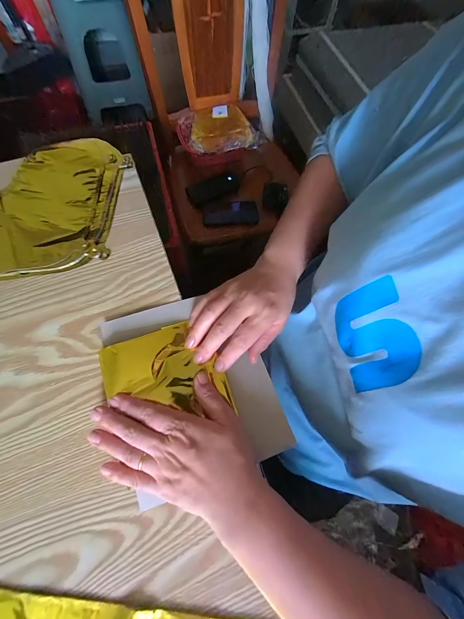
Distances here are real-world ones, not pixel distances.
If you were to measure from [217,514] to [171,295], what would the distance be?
221 mm

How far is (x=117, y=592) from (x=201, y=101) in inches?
43.08

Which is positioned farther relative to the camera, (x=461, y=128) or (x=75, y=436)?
(x=75, y=436)

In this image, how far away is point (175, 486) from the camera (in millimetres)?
219

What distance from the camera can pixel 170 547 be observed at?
23.0 centimetres

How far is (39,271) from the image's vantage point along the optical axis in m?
0.318

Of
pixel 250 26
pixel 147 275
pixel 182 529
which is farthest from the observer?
pixel 250 26

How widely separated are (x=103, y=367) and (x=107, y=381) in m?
0.015

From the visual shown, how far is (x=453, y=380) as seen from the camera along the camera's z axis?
154 millimetres

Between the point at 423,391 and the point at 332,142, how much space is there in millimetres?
286

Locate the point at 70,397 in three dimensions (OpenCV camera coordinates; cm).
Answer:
(-17.1, 9.3, 27.0)

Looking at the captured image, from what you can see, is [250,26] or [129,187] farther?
[250,26]

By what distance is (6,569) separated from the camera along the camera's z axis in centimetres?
22.1

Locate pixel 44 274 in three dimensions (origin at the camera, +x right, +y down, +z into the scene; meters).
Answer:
(-0.233, -0.044, 0.316)

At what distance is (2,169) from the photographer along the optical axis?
36.4cm

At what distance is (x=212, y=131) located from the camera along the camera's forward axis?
81.4cm

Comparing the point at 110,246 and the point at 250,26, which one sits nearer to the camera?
the point at 110,246

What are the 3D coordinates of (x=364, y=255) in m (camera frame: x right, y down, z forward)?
(0.104, -0.042, 0.198)

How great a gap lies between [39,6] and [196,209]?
4.275 feet

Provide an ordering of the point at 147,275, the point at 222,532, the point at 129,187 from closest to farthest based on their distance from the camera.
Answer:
the point at 222,532
the point at 147,275
the point at 129,187

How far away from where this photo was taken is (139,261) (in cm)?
32.8

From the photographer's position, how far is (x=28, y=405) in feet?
0.872

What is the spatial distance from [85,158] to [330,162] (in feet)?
1.125
